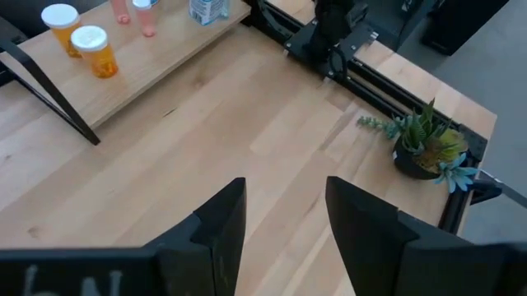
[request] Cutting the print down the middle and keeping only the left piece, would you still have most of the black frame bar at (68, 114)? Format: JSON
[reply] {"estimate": "yes"}
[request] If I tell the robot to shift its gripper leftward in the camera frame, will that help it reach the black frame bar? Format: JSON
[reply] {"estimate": "yes"}
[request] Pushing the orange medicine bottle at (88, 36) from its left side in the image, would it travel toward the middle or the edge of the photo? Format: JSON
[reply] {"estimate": "the middle"}
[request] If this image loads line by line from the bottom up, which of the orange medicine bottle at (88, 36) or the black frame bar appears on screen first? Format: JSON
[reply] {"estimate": "the black frame bar"}
